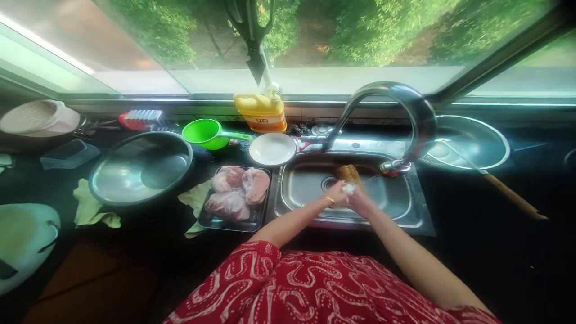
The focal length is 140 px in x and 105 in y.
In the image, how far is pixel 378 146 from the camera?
1.805 ft

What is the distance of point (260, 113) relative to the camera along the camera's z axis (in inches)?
18.06

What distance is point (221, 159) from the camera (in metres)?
0.598

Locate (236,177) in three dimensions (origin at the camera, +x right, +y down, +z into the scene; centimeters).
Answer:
(-17.8, 7.6, 48.4)

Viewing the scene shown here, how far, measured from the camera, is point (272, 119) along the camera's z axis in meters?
0.483

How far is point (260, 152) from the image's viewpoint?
20.01 inches

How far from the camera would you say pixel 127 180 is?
1.742 feet

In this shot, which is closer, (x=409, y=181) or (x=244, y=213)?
(x=244, y=213)

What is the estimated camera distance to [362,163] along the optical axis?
67.7 cm

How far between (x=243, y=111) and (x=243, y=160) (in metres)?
0.245

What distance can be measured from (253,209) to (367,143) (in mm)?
536

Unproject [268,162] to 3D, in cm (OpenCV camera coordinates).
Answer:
(-6.9, 1.0, 50.7)

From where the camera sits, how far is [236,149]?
1.929 ft

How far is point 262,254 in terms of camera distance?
0.234m

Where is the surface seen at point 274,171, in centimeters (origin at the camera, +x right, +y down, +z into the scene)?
(-5.1, 5.6, 54.5)

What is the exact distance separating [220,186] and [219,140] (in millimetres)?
224

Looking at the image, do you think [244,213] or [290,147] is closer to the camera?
[244,213]

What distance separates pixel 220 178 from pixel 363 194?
0.460 m

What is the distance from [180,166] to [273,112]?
1.650 feet

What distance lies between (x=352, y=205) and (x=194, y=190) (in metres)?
0.566
